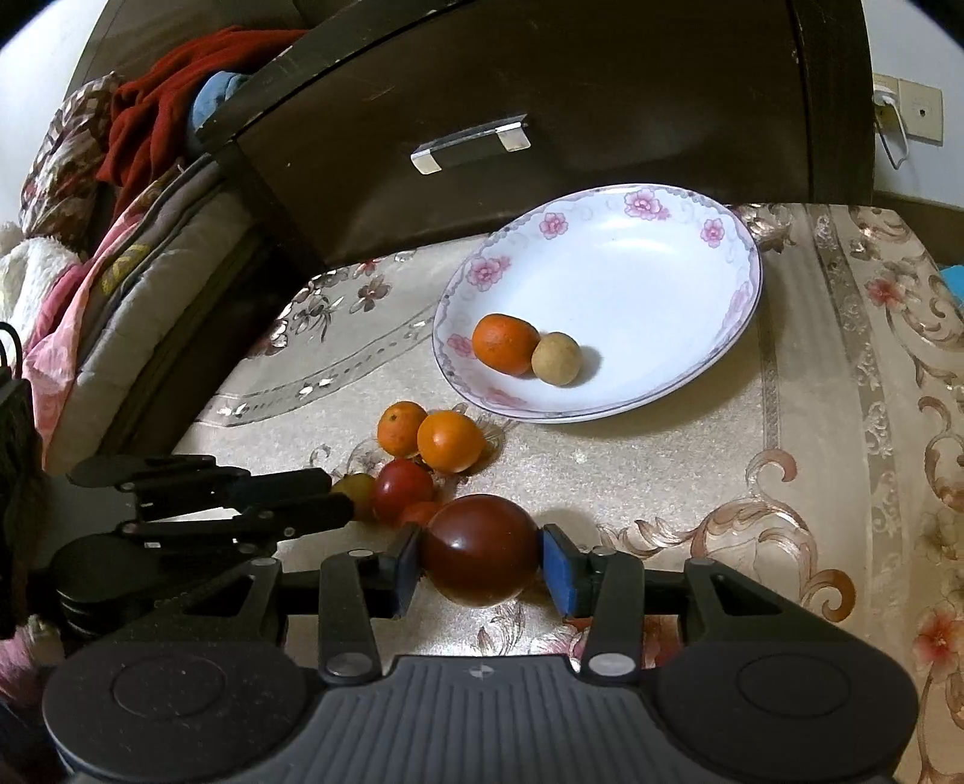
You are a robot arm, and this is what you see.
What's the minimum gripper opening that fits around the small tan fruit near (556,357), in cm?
Looks like 2.5cm.

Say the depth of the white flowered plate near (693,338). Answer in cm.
Roughly 19.6cm from the viewpoint.

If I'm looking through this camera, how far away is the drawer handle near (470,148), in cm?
That's 26.1cm.

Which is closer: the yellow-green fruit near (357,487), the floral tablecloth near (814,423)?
The floral tablecloth sits closer.

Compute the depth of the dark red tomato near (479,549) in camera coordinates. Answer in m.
0.124m.

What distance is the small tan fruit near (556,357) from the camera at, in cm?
Maybe 20.9cm.

